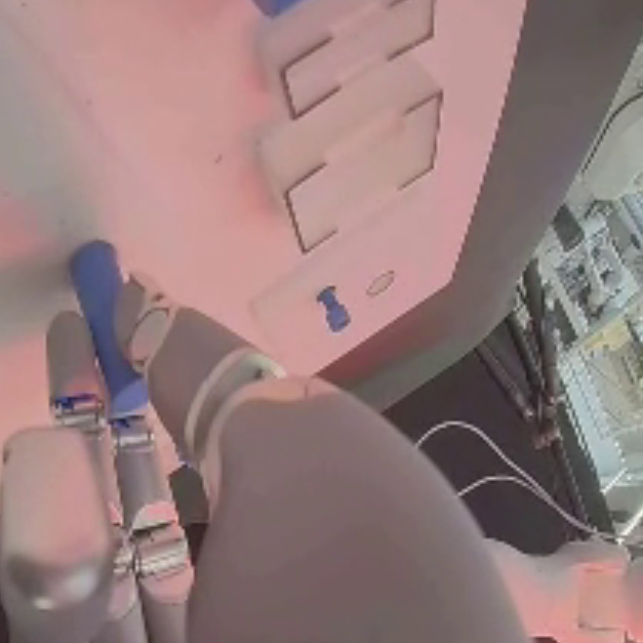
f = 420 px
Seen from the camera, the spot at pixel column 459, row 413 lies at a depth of 79 cm.
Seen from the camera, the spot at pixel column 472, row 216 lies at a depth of 31 cm.
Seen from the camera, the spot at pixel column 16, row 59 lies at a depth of 8 cm.
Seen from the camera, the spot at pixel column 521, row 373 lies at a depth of 80 cm.
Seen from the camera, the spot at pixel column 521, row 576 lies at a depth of 41 cm.
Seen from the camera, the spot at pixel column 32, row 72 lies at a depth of 8 cm.
